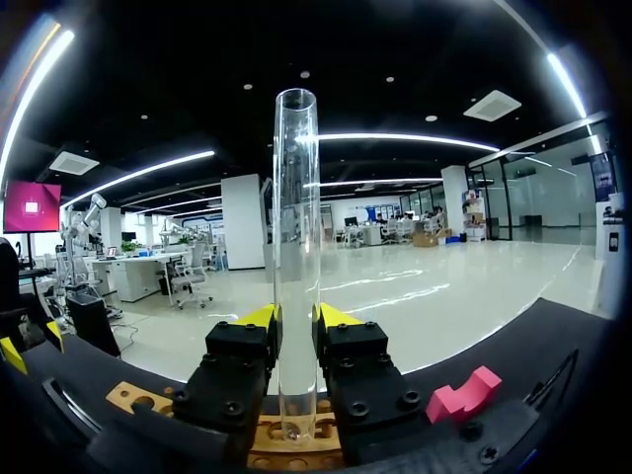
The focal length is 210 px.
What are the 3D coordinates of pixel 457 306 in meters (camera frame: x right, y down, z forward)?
(1.672, 0.832, 1.687)

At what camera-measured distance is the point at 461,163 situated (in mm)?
4682

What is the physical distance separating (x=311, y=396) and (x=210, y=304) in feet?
9.934

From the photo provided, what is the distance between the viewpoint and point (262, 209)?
493.7 centimetres

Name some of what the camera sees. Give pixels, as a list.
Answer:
- wooden rack [297,440]
- clear glass test tube [294,248]
- pink block [464,398]

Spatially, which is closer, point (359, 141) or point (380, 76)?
point (380, 76)

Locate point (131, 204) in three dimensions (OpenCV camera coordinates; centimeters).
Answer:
(-533.3, -77.9, 485.9)

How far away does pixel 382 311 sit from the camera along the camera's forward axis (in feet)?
6.721

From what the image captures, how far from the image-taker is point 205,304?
2652mm

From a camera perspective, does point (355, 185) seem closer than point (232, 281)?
No

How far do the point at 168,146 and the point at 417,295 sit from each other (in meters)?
4.469

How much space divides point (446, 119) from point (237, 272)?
565.0 cm

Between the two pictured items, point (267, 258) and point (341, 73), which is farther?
point (267, 258)

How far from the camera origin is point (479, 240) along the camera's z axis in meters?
4.155

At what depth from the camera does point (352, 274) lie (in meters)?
3.626

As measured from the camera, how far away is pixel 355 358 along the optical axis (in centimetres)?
6.8

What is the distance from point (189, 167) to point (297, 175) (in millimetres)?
5041

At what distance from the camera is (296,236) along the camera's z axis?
0.094 m
